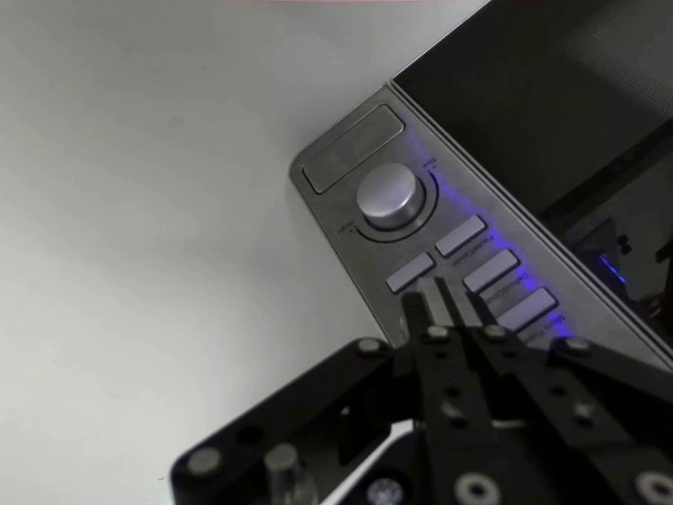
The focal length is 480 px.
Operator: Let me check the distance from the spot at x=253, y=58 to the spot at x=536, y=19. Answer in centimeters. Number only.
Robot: 14.7
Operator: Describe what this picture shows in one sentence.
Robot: A black gripper reaches toward the silver control panel of an appliance that sits tilted in view on a pale surface, with a round dial, several rectangular buttons and a dark glossy panel alongside.
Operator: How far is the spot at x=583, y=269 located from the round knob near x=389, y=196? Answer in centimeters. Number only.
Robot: 8.8
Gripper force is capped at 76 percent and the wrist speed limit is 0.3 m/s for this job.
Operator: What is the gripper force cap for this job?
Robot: 76 percent
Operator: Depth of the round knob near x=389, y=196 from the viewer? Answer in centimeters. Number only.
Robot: 22.4
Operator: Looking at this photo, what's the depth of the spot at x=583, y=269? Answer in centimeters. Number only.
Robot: 17.9
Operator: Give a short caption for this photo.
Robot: Gripper at an appliance control panel
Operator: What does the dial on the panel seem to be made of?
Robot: Silver metal or metallic-looking plastic
